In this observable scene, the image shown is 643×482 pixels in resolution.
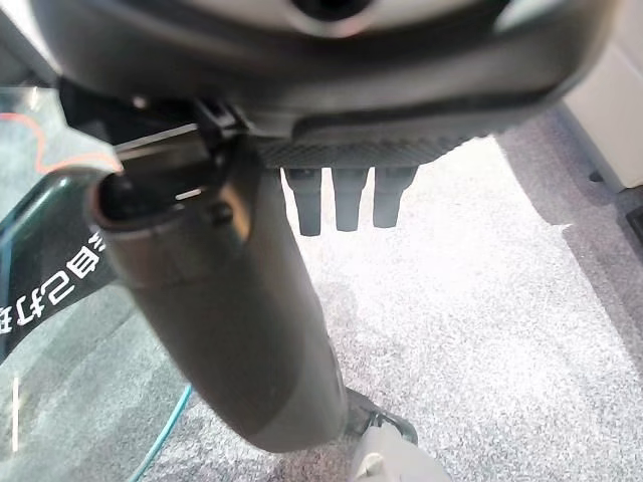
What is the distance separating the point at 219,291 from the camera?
2.47 inches

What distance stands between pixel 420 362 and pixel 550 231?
363 mm

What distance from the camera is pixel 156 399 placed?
54.9cm

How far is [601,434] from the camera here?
1.573ft

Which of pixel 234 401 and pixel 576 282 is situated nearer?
pixel 234 401

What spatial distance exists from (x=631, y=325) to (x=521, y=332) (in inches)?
7.43

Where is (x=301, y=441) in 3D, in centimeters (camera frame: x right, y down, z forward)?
(-0.6, 6.1, 9.6)

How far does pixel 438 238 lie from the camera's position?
60.7 centimetres

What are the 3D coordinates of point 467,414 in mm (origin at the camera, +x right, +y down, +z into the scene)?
(243, 272, 503)

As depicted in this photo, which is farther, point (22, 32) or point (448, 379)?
point (22, 32)

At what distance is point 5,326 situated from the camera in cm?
25.8

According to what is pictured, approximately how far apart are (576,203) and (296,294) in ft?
2.458

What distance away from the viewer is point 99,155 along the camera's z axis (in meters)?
0.331

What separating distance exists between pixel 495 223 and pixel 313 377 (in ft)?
2.078

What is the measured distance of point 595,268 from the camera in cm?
56.0

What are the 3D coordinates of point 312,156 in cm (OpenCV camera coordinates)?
(-0.2, -2.2, 6.9)

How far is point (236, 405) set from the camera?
0.259 feet

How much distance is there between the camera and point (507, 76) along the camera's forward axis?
0.048 metres

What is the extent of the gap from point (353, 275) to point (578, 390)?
0.419 m

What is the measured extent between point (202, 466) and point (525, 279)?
663mm

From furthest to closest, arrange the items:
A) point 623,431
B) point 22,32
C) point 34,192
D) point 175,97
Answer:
point 22,32 → point 623,431 → point 34,192 → point 175,97

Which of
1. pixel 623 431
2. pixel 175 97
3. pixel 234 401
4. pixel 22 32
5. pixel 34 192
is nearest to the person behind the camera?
pixel 175 97

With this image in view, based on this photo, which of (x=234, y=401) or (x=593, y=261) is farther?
(x=593, y=261)
